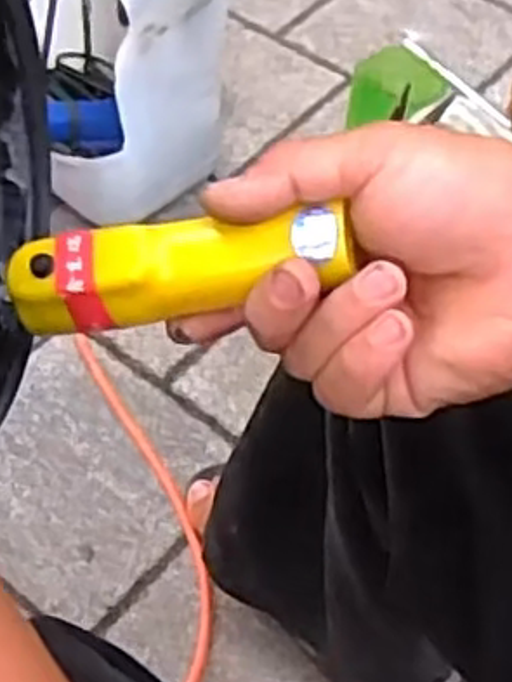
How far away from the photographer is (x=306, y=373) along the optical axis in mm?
407

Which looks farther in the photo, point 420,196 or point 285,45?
point 285,45

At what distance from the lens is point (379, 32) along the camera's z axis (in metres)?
1.374

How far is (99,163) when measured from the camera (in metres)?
1.051

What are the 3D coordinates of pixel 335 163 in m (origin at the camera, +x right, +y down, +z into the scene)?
(0.028, -0.064, 0.389)

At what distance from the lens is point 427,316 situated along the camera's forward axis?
0.399m

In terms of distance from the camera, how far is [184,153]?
1.122m

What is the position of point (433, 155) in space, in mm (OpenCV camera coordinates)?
(61, -66, 383)

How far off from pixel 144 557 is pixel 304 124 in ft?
1.929

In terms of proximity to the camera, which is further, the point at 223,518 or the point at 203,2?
the point at 203,2

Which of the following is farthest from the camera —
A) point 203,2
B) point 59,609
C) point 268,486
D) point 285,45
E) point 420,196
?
point 285,45

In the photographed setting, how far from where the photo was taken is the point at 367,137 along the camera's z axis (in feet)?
1.271

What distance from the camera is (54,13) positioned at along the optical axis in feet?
3.711

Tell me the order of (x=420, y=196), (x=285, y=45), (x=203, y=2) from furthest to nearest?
1. (x=285, y=45)
2. (x=203, y=2)
3. (x=420, y=196)

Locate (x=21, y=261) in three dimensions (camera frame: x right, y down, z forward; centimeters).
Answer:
(-9.6, -3.3, 42.0)

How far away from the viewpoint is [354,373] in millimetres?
386

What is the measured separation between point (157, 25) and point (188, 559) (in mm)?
483

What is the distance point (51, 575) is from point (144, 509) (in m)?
0.105

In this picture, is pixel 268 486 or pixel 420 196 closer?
pixel 420 196

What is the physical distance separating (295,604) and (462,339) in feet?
1.507

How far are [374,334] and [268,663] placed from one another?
558 millimetres

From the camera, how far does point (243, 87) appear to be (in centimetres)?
128.1

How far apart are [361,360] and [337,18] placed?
109.9 cm
